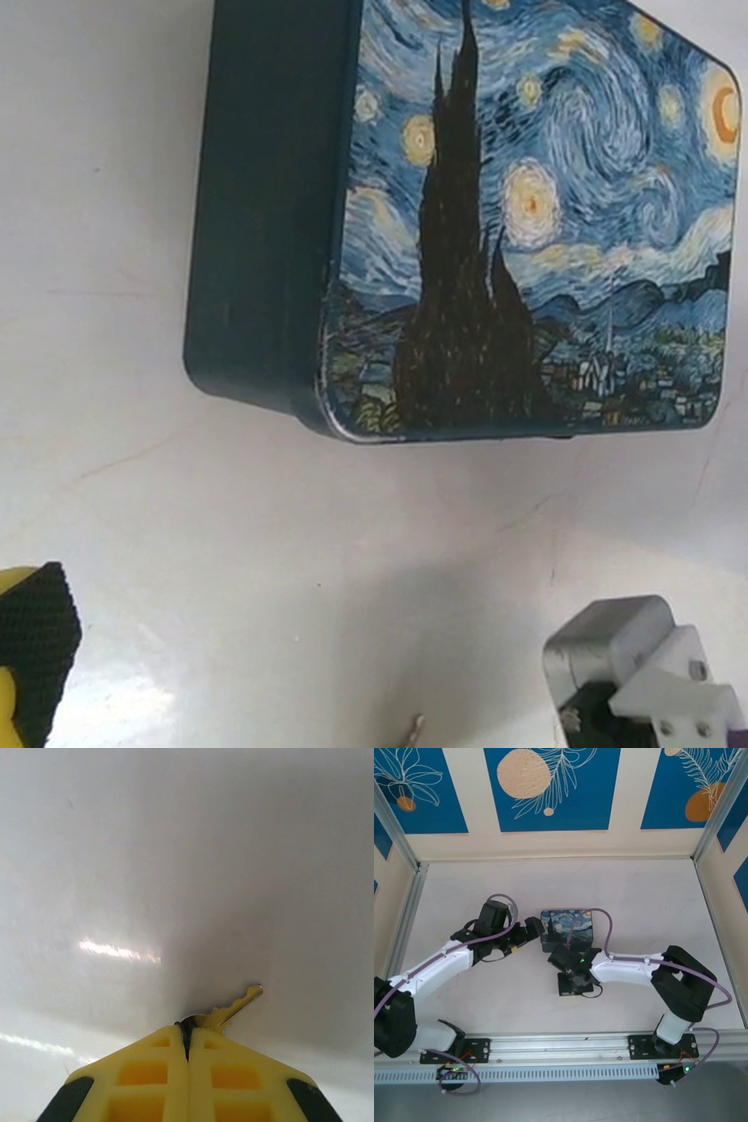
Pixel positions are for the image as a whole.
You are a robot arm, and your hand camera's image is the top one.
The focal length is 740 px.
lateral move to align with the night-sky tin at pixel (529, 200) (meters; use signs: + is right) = 0.027
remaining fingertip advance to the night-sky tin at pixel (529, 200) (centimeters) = 11.7
